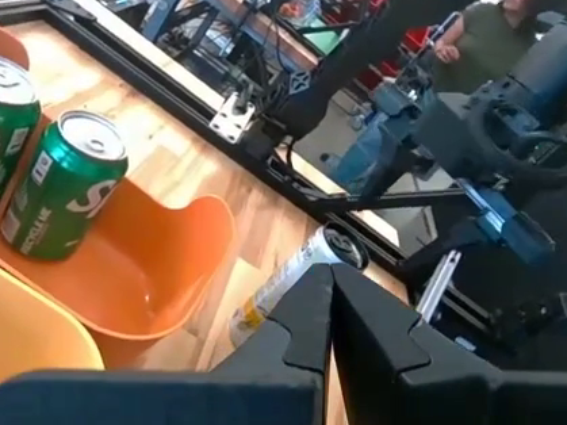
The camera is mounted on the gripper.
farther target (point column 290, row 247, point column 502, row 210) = point column 290, row 247
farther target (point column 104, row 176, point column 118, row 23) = point column 118, row 23
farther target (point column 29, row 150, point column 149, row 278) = point column 149, row 278
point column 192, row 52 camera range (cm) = 240.4
